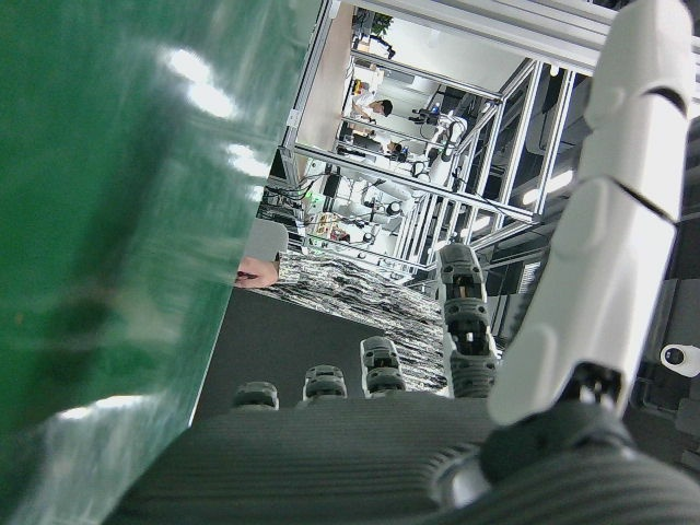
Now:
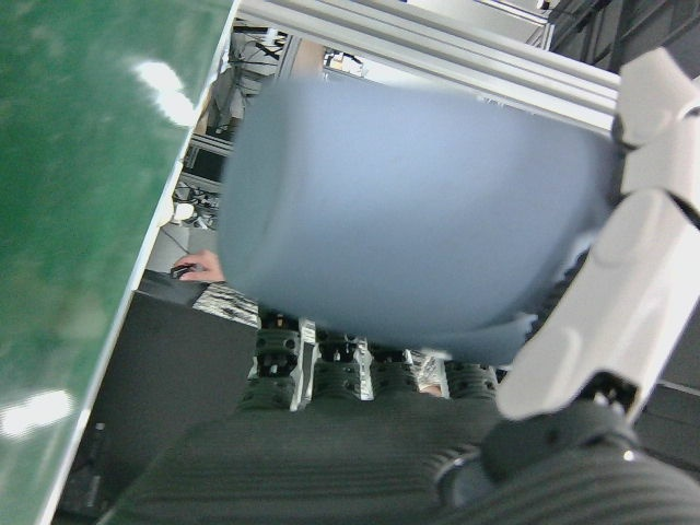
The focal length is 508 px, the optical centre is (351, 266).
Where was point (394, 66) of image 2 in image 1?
[466, 35]
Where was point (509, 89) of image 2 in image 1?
[589, 55]
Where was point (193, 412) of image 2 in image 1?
hidden
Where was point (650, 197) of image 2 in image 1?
moved
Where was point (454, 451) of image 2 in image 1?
on the gripper
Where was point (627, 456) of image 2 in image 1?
on the gripper
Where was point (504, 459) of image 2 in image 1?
on the gripper
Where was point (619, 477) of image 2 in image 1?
on the gripper
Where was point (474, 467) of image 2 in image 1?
on the gripper
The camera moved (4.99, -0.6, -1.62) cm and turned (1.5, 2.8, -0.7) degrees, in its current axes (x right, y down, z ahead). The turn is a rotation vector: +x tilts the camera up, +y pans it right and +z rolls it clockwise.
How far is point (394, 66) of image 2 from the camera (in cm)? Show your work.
Match in image 1: (466, 35)
Lens distortion: small
Corrected for the turn = (466, 35) rotated by (-1.5, -2.8, 0.7) degrees = (442, 54)
Disparity in x = 442 - 394 = 48 px
Pixels from centre = 442 - 351 = 91 px
Depth = (focal length * move right - pixels from centre * move ahead) / disparity = (508 * 4.99 - 91 * (-1.62)) / 48 = (2534.92 - (-147.42)) / 48 = 2682.34 / 48 = 55.9 cm
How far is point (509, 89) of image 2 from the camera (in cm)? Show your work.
Match in image 1: (589, 55)
Lens distortion: small
Corrected for the turn = (589, 55) rotated by (-1.5, -2.8, 0.7) degrees = (560, 77)
Disparity in x = 560 - 509 = 51 px
Pixels from centre = 560 - 351 = 209 px
Depth = (focal length * move right - pixels from centre * move ahead) / disparity = (508 * 4.99 - 209 * (-1.62)) / 51 = (2534.92 - (-338.58)) / 51 = 2873.5 / 51 = 56.3 cm
